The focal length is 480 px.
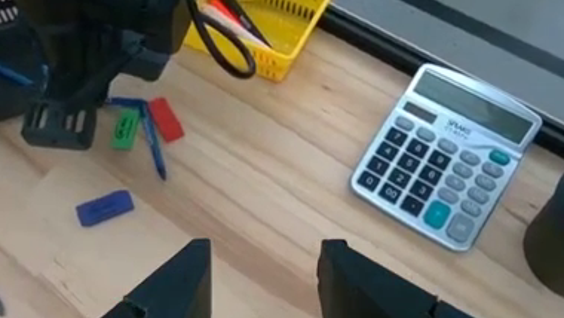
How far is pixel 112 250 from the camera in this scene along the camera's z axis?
1.349 ft

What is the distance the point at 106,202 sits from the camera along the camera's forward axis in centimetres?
42.8

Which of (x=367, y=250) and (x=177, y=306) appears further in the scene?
(x=367, y=250)

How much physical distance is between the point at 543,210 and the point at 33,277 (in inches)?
16.97

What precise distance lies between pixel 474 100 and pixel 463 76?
2.4 cm

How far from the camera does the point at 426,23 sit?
1683mm

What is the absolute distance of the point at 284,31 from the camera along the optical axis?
21.34 inches

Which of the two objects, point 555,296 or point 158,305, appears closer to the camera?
point 158,305

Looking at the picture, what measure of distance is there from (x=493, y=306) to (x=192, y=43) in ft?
1.26

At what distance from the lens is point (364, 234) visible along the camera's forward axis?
440mm

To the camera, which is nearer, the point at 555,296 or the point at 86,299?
the point at 86,299

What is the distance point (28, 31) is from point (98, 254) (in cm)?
28.2

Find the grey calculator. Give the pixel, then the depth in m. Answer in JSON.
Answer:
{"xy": [448, 153], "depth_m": 0.460}

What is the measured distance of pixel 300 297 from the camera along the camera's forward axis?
0.41 m

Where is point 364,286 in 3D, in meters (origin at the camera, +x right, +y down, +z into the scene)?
(0.014, 0.021, 0.083)

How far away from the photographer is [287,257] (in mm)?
423

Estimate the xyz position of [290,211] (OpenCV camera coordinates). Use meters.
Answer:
(0.006, 0.049, 0.444)

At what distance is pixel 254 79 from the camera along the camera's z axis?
0.51m
